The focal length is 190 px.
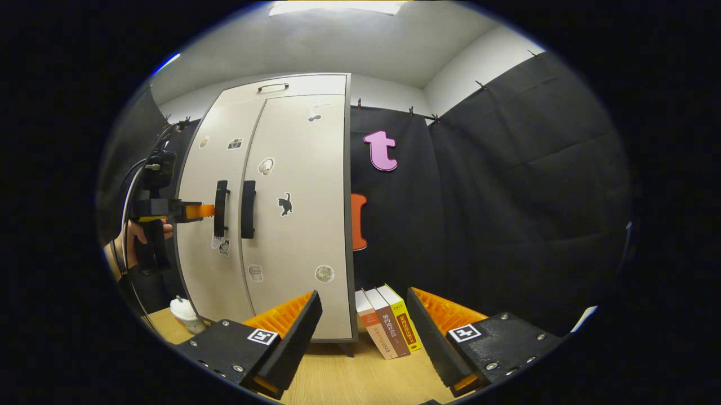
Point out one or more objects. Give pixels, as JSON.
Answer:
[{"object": "light wooden table", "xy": [349, 377]}]

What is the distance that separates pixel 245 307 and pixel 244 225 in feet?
0.848

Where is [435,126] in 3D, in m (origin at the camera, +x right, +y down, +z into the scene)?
(0.531, -0.656, 1.092)

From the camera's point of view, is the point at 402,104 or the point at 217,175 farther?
the point at 402,104

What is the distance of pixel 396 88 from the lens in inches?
67.30

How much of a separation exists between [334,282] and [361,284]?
1.749 ft

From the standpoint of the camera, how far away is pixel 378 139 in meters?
1.009

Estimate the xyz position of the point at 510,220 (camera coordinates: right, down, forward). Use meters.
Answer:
(0.654, 0.069, 0.591)

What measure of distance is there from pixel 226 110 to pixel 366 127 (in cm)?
81.6

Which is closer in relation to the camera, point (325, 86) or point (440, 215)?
point (325, 86)

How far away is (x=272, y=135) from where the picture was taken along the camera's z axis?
416mm

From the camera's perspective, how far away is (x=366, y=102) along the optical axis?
1.580 m

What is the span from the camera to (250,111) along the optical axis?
41.9 centimetres

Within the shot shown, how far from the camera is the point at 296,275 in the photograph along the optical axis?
0.373m

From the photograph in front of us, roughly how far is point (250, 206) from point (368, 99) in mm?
1829

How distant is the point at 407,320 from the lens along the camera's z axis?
366 millimetres

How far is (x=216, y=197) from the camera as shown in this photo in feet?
1.048

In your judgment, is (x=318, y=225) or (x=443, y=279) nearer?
(x=318, y=225)
